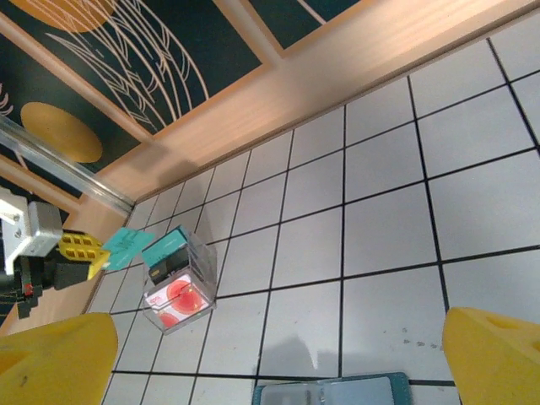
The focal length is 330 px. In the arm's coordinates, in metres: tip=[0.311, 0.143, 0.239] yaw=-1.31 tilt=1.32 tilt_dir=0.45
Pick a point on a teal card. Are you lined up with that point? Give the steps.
Teal card: at (128, 245)
Spot straight below the gripper: below the picture
Error right in the picture ≈ -0.297 m
Error up in the picture ≈ 0.232 m
Picture right, in the arm's axes = (cos(yaw), sin(yaw)) = (cos(-1.31), sin(-1.31)) = (0.258, -0.966)
Picture up, in the arm's axes = (-sin(yaw), cos(yaw)) = (0.966, 0.258)
Move = error right × picture right + error up × picture up = -0.297 × (0.258, -0.966) + 0.232 × (0.966, 0.258) = (0.147, 0.347) m
Target = tip + move = (0.311, 0.143) + (0.147, 0.347) = (0.458, 0.490) m
Length of the move = √(0.147² + 0.347²) = 0.377 m
Lined up (within 0.02 m)? 0.377 ≥ 0.02, so no
